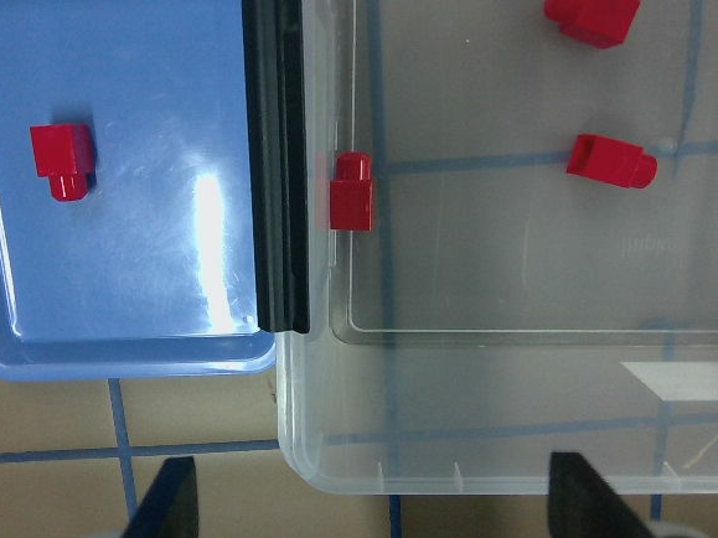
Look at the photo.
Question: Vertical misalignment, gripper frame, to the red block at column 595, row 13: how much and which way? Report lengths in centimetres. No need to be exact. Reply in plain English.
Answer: The red block at column 595, row 13 is 20 cm up.

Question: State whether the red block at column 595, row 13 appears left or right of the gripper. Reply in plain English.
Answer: I'm going with right.

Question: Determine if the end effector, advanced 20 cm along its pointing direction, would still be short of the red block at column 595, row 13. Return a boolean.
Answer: True

